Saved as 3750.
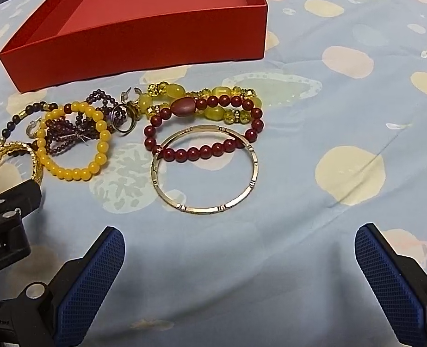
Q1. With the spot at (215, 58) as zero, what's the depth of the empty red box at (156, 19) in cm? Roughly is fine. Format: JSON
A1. {"value_cm": -3}

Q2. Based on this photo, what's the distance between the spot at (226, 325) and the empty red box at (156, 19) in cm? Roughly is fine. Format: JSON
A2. {"value_cm": 20}

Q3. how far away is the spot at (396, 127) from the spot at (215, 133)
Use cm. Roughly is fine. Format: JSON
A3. {"value_cm": 13}

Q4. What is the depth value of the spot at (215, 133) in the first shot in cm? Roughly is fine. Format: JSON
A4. {"value_cm": 18}

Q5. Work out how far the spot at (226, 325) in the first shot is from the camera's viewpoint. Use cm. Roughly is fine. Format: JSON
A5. {"value_cm": 12}

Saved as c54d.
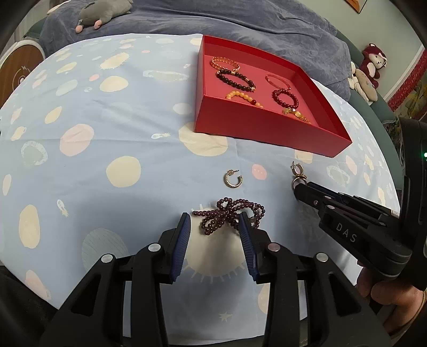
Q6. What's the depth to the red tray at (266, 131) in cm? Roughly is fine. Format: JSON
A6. {"value_cm": 17}

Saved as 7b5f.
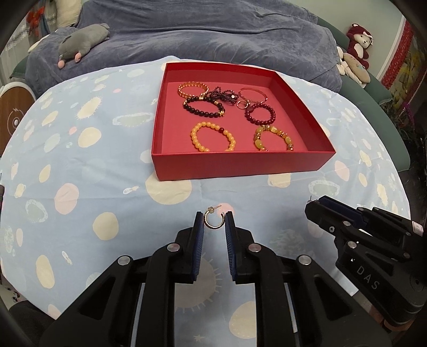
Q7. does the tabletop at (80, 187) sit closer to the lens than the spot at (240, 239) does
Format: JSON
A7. {"value": false}

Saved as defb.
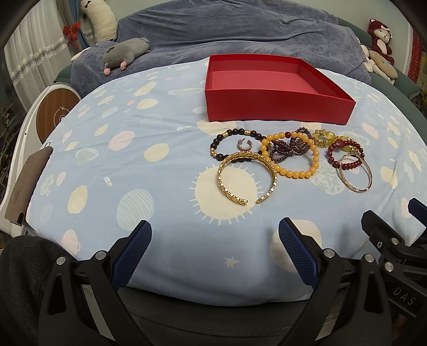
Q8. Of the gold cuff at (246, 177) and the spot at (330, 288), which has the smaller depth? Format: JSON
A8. {"value": "spot at (330, 288)"}

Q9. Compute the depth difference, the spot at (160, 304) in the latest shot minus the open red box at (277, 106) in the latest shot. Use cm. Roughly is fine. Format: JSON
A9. {"value_cm": -10}

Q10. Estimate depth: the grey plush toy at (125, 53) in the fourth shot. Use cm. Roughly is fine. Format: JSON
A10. {"value_cm": 75}

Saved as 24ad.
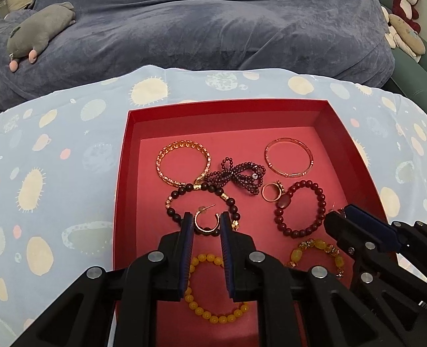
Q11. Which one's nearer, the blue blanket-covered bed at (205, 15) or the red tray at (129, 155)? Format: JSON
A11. {"value": "red tray"}

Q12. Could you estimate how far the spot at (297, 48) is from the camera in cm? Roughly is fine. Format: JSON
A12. {"value_cm": 64}

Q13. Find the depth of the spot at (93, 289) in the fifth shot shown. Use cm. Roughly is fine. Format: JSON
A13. {"value_cm": 6}

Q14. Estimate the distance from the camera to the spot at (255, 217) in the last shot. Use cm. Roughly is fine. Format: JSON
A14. {"value_cm": 20}

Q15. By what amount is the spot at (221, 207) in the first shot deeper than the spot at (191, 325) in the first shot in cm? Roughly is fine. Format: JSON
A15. {"value_cm": 3}

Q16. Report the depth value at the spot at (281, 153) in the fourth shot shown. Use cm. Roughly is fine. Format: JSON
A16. {"value_cm": 17}

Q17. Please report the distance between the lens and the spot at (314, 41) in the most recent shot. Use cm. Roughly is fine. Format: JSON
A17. {"value_cm": 62}

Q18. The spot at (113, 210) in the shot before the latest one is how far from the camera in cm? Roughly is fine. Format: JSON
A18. {"value_cm": 15}

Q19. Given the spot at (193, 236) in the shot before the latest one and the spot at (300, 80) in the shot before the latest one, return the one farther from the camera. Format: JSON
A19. {"value": "spot at (300, 80) in the shot before the latest one"}

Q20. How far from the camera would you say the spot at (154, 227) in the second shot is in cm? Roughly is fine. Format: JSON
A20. {"value_cm": 12}

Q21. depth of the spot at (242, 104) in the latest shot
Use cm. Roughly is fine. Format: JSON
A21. {"value_cm": 21}

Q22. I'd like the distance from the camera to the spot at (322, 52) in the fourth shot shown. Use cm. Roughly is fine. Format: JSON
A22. {"value_cm": 73}

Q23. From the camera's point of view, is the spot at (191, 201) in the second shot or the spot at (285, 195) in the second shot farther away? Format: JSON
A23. {"value": "spot at (285, 195) in the second shot"}

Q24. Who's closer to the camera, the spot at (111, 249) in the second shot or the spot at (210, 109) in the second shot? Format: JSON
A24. {"value": "spot at (111, 249) in the second shot"}

